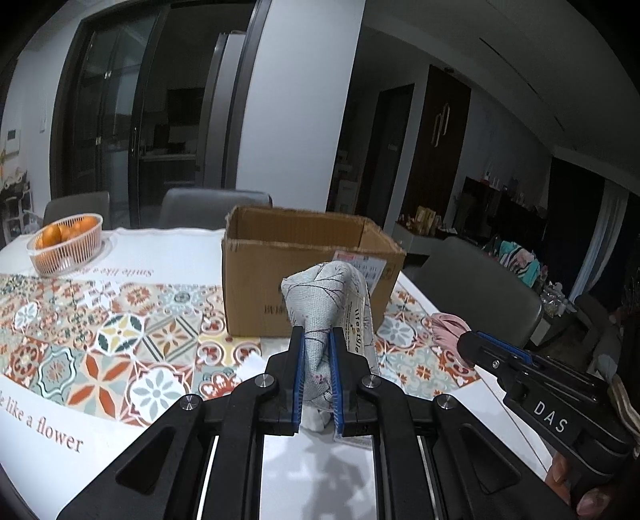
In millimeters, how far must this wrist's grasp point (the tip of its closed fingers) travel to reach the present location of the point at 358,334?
33

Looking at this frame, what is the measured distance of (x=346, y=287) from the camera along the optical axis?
14.1cm

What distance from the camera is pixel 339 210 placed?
3.70 metres

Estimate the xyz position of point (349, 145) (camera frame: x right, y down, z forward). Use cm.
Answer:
(54.3, -208.6, 366.6)

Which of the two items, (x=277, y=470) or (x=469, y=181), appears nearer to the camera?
(x=277, y=470)

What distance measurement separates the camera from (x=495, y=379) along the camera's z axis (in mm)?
313

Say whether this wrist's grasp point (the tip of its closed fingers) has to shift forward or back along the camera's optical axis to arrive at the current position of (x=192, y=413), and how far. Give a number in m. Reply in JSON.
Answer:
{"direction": "back", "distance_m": 0.073}

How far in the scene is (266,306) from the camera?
31.5 cm

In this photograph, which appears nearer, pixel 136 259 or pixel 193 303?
pixel 193 303

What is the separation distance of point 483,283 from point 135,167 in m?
1.89

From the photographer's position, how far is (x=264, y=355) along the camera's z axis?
320 millimetres

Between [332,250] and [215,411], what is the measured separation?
0.797 ft

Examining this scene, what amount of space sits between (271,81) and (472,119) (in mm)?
2543

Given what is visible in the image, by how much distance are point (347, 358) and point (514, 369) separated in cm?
9.7

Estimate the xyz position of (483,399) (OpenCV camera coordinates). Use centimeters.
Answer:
(25.9, 19.9, 28.1)

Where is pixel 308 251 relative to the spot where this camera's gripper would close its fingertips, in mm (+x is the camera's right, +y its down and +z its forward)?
(-9, -59, 154)

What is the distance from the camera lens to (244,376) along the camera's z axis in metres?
0.28

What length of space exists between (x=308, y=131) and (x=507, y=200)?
3145 mm

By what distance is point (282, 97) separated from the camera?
46.04 inches

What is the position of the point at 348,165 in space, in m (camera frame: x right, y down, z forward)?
(0.506, -1.726, 3.703)

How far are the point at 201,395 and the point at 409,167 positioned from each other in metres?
2.75

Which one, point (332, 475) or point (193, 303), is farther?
point (193, 303)

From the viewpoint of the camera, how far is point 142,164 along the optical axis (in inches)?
101.53

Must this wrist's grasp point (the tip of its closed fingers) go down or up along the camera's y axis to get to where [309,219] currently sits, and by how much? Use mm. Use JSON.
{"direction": "up", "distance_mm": 125}

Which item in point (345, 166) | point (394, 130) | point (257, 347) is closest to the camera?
point (257, 347)

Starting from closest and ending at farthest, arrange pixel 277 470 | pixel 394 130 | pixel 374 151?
pixel 277 470 → pixel 394 130 → pixel 374 151

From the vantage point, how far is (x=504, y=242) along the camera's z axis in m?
1.11
